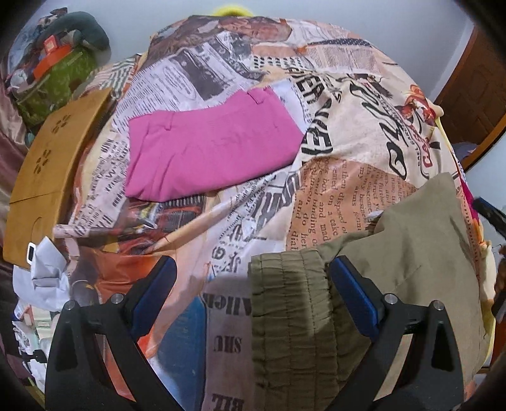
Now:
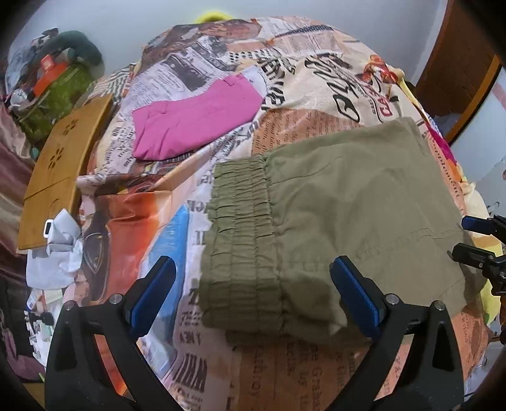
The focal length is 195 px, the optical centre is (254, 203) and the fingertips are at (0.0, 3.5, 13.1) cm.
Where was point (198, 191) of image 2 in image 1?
[215, 271]
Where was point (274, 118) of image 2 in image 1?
[319, 171]
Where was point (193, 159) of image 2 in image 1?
[206, 217]
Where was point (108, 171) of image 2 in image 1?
[92, 214]
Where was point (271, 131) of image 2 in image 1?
[315, 191]
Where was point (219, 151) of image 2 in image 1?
[242, 205]
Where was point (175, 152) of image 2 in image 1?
[181, 193]
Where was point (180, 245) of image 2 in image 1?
[197, 348]
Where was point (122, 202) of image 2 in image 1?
[113, 264]
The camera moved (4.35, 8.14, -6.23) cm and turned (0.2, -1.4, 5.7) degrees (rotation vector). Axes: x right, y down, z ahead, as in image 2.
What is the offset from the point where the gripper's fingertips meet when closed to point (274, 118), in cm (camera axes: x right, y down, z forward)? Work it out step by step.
Match in image 1: (319, 171)
Lens distortion: small
Corrected for the turn = (319, 171) rotated by (-0.2, 1.4, -5.7) degrees = (321, 165)
Parallax in x = 321 − 274 = 47 px
Pixels from centre = 321 − 254 = 67 px
Depth = (focal length × move right − pixels from centre × move ahead) / parallax = (195 × 4.35 − 67 × (-6.23)) / 47 = (848.25 − (-417.41)) / 47 = 1265.66 / 47 = 26.9 cm
Right of the camera ≈ 2.9 cm
Down from the camera ≈ -12.6 cm
Offset = (right, down, depth) − fingertips = (2.9, -12.6, 26.9) − (0.0, 3.5, 13.1) = (2.9, -16.1, 13.8) cm
Between the fingers? no
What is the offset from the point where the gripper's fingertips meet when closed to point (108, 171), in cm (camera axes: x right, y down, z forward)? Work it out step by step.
Match in image 1: (92, 214)
Lens distortion: too large to triangulate
Depth by eye ≈ 24.0 cm
Right of the camera ≈ -22.9 cm
Down from the camera ≈ -5.1 cm
Offset = (right, down, depth) − fingertips = (-22.9, -5.1, 24.0) − (0.0, 3.5, 13.1) = (-22.9, -8.6, 10.9) cm
Between the fingers? no
